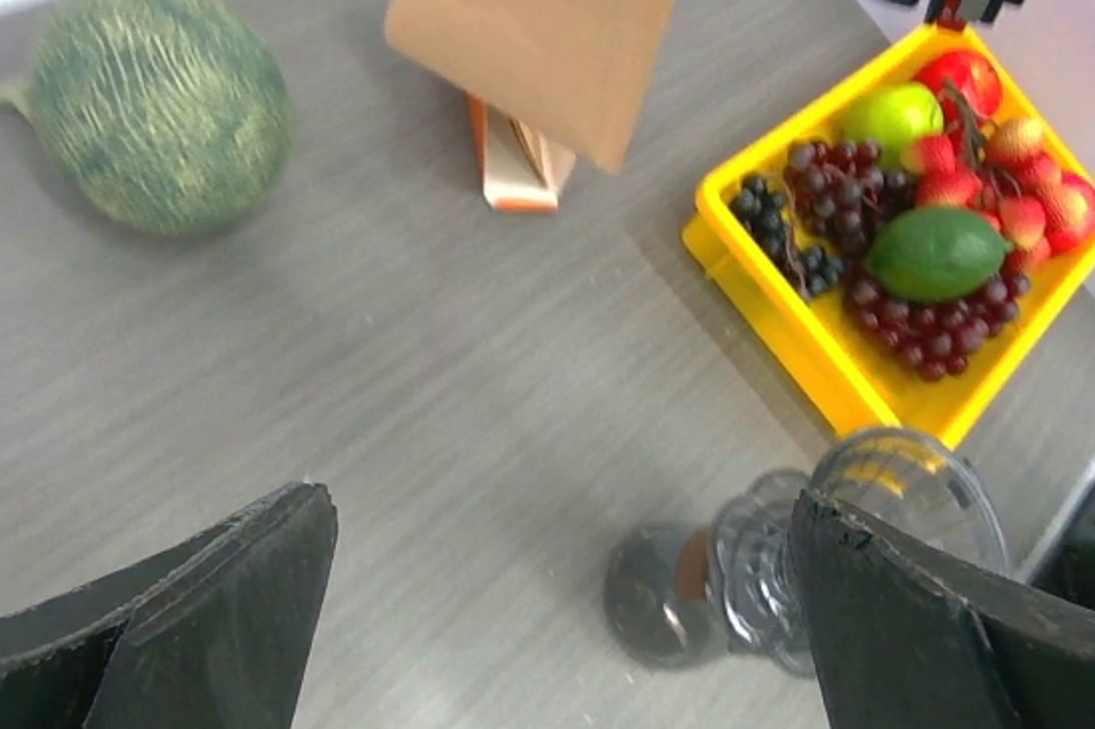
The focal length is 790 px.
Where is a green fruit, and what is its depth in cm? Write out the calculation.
Pixel: (932, 254)
Edges: (900, 218), (972, 290)
Size in the image = √((972 − 900)² + (290 − 218)²) = 102 px
Actual size ≈ 7.0 cm
Distance from the camera = focal length × actual size ÷ size in the image = 790 × 7.0 ÷ 102 = 54.2 cm
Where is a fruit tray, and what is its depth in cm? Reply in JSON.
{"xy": [858, 384], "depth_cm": 51.4}
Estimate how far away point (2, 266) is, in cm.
40.3
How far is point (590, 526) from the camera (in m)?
0.483
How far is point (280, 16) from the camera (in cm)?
50.6
